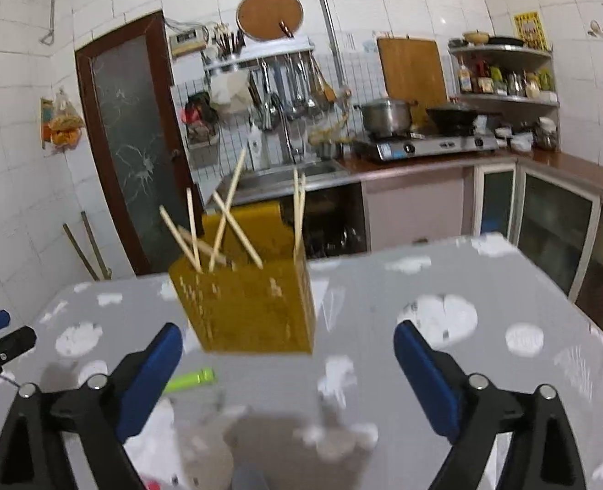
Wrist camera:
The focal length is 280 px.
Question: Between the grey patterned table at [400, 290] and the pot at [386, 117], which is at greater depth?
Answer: The pot

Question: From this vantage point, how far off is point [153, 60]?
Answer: 1193 millimetres

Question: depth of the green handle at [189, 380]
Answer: 296 millimetres

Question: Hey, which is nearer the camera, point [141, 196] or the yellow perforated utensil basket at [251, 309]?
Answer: The yellow perforated utensil basket at [251, 309]

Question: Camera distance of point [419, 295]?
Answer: 379 millimetres

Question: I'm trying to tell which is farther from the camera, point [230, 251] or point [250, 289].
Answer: Point [230, 251]

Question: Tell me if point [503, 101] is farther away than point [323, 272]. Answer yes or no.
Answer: Yes

